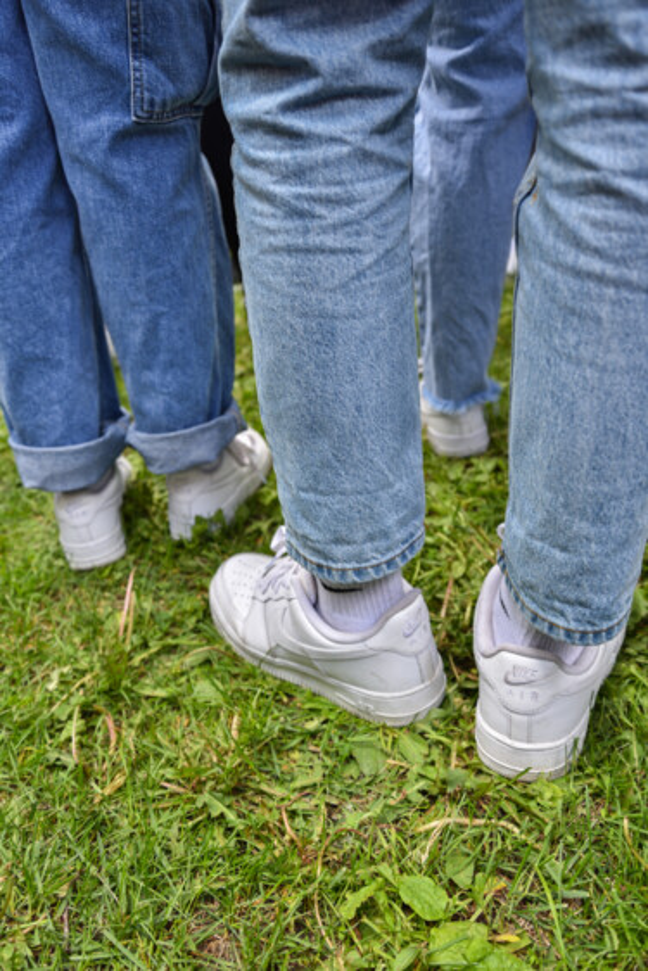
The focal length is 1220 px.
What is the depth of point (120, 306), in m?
1.250
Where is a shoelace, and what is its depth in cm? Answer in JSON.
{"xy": [279, 565], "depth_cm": 121.9}
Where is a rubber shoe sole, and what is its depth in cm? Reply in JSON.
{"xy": [327, 681], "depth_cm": 116.3}
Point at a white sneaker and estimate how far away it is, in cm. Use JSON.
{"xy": [324, 650], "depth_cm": 112.7}
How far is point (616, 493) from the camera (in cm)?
91.3
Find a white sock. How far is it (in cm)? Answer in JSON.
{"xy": [526, 629], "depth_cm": 104.2}
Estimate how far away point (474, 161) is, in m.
1.340
